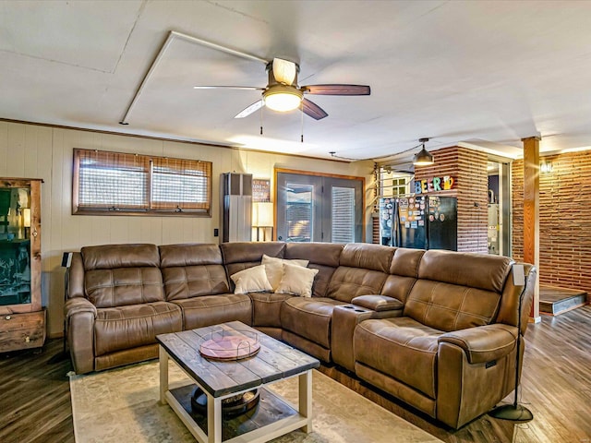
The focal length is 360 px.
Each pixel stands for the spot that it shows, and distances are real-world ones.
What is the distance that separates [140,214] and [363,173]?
4055 millimetres

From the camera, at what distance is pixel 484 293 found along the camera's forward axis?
9.27 ft

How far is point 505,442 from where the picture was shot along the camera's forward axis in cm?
215

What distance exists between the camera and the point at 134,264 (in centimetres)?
398

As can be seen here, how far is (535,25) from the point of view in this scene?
1980 mm

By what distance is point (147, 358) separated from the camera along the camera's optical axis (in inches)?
130

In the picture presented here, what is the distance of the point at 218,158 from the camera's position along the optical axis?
529 cm

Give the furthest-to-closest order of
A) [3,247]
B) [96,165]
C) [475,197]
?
[475,197]
[96,165]
[3,247]

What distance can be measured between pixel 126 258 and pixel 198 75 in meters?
2.29

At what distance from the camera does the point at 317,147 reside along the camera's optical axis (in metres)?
5.40

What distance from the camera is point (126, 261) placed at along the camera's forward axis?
3943 millimetres

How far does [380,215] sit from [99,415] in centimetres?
452

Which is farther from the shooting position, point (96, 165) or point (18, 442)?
point (96, 165)

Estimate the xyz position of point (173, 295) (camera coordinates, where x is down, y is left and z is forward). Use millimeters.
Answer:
(829, 1365, 3982)

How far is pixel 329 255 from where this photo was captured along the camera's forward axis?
441 centimetres

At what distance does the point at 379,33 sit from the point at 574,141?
4.64m

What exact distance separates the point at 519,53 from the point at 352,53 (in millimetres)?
1082

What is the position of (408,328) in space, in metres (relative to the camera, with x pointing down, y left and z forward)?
(0.85, -0.90, 2.85)

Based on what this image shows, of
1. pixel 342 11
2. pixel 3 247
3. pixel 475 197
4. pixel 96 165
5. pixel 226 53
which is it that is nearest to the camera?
pixel 342 11

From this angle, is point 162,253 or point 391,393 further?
point 162,253

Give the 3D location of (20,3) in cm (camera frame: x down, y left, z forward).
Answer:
(-108, 136, 177)

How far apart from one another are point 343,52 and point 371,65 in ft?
0.97
